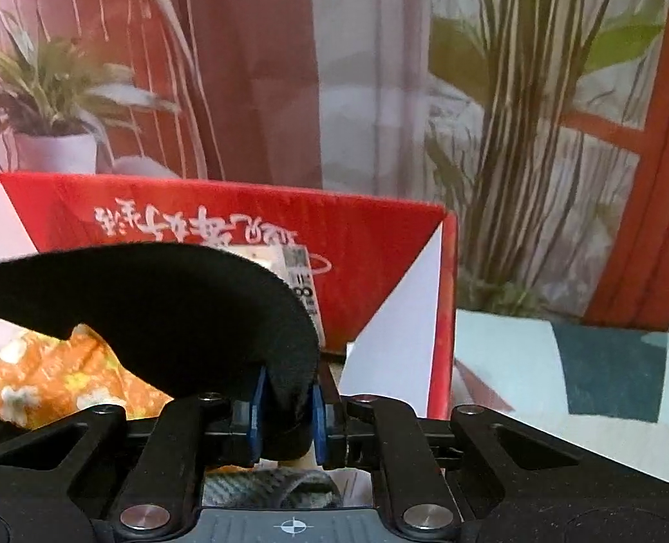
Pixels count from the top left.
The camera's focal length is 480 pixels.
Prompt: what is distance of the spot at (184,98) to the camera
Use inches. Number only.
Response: 17.0

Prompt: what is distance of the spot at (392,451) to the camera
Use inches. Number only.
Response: 3.0

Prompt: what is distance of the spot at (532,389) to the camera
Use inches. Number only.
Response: 12.1

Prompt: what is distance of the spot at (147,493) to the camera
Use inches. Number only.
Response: 2.3

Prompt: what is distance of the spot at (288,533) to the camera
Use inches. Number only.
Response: 2.2

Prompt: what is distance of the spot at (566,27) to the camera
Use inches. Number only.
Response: 12.0

